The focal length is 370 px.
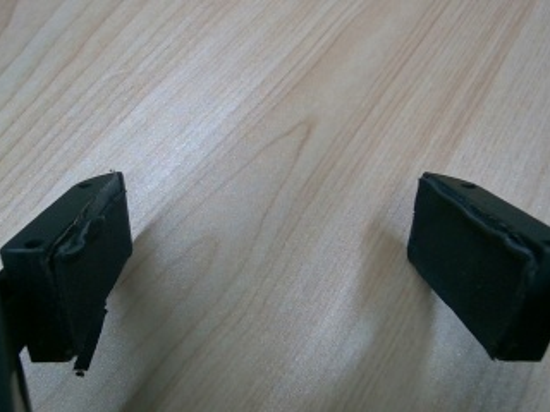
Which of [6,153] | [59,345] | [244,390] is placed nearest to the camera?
[59,345]

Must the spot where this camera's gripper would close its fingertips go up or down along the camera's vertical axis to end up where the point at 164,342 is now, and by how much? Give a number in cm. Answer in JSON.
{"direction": "down", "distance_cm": 3.2}

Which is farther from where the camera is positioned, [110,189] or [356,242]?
[356,242]

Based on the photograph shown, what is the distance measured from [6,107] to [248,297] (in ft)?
0.329

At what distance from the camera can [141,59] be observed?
127 millimetres

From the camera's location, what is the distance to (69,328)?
60 millimetres

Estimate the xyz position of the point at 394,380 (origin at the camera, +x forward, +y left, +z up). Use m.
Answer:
(0.091, -0.028, -0.042)

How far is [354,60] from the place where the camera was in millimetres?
133

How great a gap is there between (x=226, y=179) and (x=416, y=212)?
0.172 ft

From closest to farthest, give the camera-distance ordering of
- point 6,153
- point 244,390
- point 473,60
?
point 244,390 → point 6,153 → point 473,60

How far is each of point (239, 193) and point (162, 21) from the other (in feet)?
0.252

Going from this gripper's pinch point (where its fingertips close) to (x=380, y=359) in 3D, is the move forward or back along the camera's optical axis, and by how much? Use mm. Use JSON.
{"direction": "back", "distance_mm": 19}

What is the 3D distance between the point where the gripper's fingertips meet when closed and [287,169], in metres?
0.014

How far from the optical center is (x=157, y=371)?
87 mm

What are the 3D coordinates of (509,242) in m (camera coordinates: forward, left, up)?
(0.067, -0.040, -0.006)

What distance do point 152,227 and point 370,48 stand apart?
9.8cm

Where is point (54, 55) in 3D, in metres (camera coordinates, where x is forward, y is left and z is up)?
(0.125, 0.078, 0.053)

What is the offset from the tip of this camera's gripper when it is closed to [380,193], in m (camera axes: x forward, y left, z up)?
(0.000, -0.030, 0.006)

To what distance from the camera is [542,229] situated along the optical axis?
0.224 feet

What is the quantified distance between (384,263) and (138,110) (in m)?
0.088

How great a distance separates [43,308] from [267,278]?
0.178 feet

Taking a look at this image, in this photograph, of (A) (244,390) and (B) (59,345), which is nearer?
(B) (59,345)

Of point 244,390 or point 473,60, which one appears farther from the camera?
point 473,60

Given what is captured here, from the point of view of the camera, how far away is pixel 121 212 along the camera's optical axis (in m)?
0.082

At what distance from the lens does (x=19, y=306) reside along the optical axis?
0.058 meters

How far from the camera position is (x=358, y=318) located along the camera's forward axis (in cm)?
9.6

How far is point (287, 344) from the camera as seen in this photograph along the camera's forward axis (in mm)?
92
